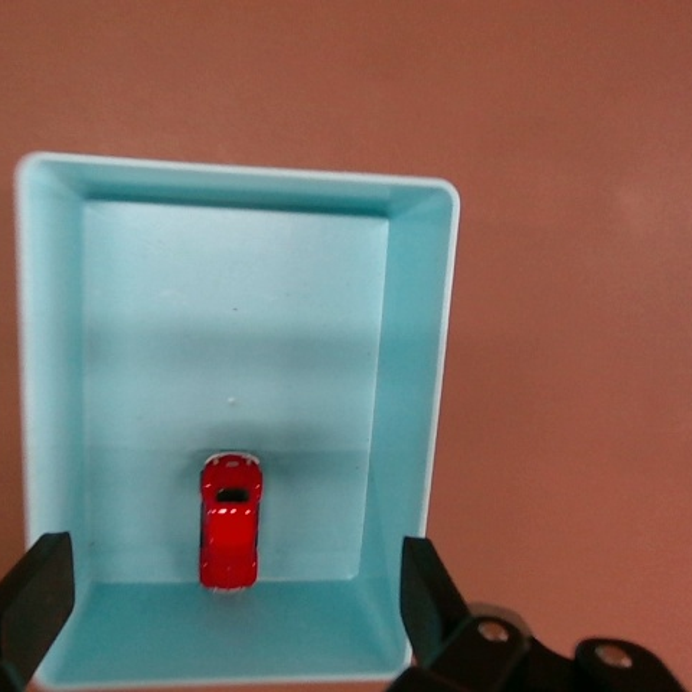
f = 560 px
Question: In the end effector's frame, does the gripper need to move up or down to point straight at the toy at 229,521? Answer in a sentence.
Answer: You'd move down.

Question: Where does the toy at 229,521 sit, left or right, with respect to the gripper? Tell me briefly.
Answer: Easy: left.

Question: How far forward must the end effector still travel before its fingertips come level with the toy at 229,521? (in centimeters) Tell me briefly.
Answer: 21.5 centimetres along the approach axis.

